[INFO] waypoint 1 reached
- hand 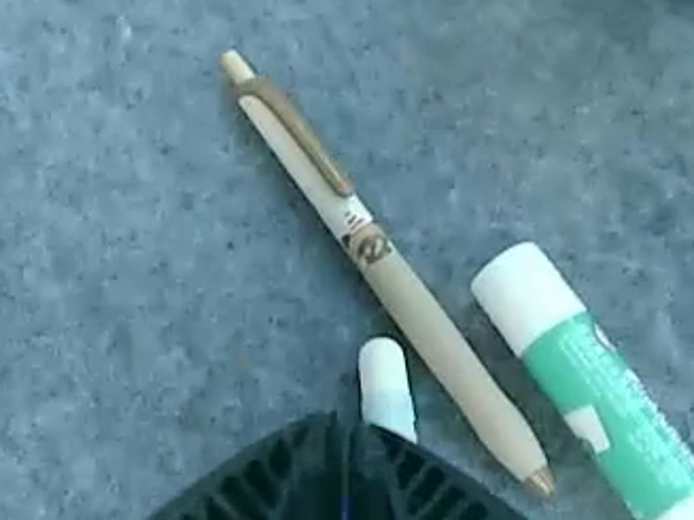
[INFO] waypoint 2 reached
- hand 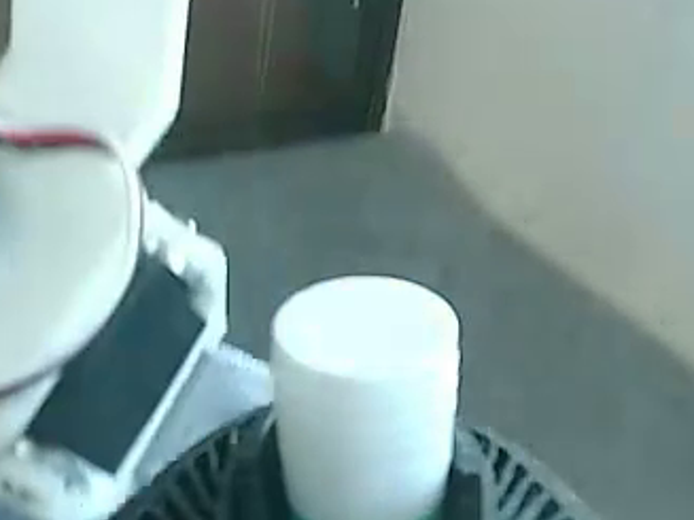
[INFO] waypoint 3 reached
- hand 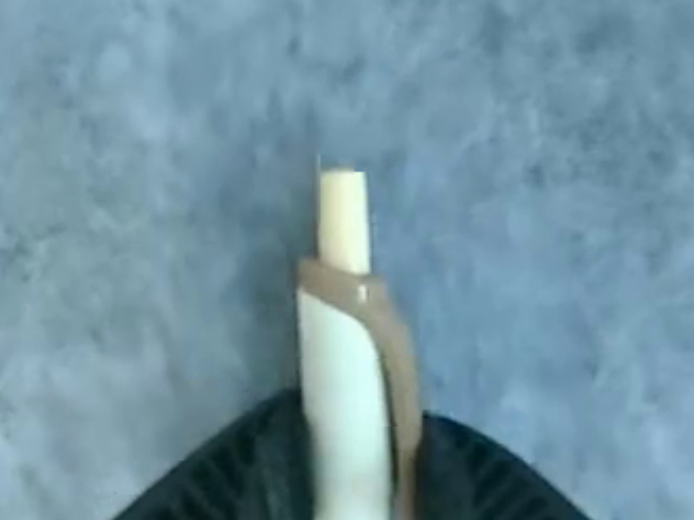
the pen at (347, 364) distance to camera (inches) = 4.2
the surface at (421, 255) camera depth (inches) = 4.3
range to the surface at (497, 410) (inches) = 4.4
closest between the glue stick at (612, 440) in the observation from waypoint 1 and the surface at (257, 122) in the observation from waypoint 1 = glue stick at (612, 440) in the observation from waypoint 1
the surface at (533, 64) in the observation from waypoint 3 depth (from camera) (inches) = 4.1
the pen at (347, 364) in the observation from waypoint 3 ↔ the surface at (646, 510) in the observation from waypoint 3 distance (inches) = 1.7
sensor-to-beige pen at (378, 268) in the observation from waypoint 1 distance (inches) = 9.1
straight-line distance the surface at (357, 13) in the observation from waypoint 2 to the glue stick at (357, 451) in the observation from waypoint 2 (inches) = 26.3
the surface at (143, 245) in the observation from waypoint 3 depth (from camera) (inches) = 4.3
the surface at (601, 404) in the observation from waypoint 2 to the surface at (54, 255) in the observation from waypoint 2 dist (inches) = 17.4
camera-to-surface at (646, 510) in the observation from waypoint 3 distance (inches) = 4.6
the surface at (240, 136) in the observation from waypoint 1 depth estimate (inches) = 10.1
